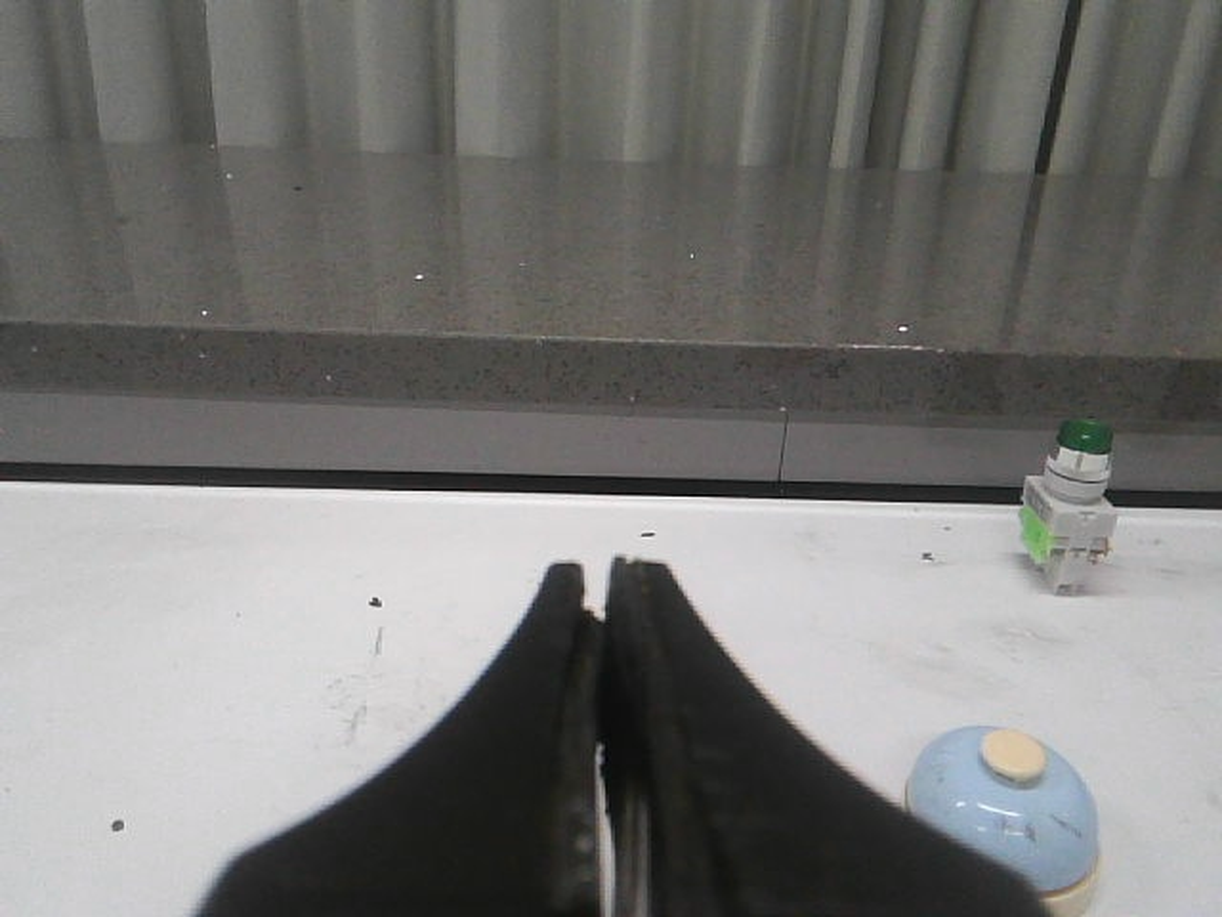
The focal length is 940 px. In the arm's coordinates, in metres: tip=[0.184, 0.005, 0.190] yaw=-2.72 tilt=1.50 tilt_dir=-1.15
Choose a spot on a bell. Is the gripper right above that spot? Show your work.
Bell: pixel (1007, 812)
Spot straight below the gripper: (608, 688)
Gap right in the image ≈ 0.128 m
Gap up in the image ≈ 0.120 m (as if seen from straight overhead; perspective puts the point's pixel below the landing spot)
Image right, in the arm's axes = (cos(yaw), sin(yaw)) = (cos(-2.72), sin(-2.72)) = (-0.912, -0.409)
Image up, in the arm's axes = (-sin(yaw), cos(yaw)) = (0.409, -0.912)
Move = gap right * image right + gap up * image up = 0.128 * (-0.912, -0.409) + 0.120 * (0.409, -0.912) = (-0.068, -0.162) m
Goal = tip + move = (0.184, 0.005) + (-0.068, -0.162) = (0.116, -0.157) m
Length of the move = sqrt((-0.068)^2 + (-0.162)^2) = 0.176 m
Lined up (within 0.02 m)? 0.176 >= 0.02, so no
